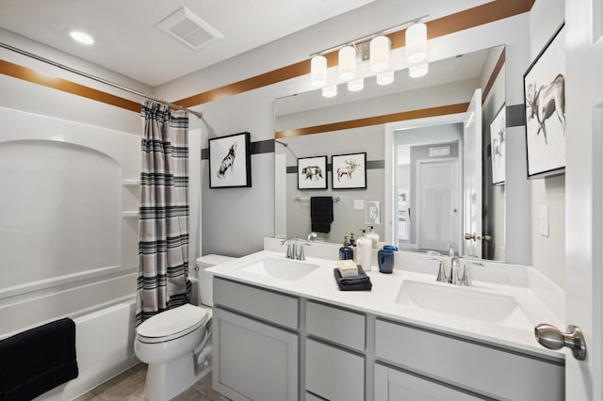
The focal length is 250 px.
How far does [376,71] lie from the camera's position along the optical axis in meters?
1.52

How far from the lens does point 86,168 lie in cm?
221

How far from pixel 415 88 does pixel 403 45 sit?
0.92ft

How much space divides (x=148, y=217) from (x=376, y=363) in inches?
74.8

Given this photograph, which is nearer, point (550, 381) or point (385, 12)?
point (550, 381)

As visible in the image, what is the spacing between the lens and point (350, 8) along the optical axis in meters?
1.64

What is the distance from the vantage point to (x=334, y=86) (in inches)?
68.5

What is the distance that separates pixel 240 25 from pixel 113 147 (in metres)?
1.61

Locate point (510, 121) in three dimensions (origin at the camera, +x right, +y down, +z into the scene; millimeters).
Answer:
(1035, -390, 1247)

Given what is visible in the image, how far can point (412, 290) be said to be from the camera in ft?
4.18

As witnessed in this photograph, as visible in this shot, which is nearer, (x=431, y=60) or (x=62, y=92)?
(x=431, y=60)

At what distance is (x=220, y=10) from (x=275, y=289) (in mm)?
1803

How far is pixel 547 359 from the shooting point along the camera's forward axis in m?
0.76

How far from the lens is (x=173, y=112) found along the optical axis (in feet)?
7.37

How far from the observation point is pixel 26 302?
1866 mm

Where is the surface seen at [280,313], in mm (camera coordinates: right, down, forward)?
(-107, 571, 1265)

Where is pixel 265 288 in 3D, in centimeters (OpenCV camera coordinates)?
(-19, 46, 132)

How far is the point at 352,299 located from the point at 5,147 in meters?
2.56

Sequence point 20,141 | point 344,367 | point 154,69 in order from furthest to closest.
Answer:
1. point 154,69
2. point 20,141
3. point 344,367

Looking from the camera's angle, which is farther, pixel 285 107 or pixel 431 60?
pixel 285 107

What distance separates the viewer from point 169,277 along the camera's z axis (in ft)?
7.14

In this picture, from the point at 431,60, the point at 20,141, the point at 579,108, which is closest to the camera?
the point at 579,108

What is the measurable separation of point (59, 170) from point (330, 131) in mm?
2210
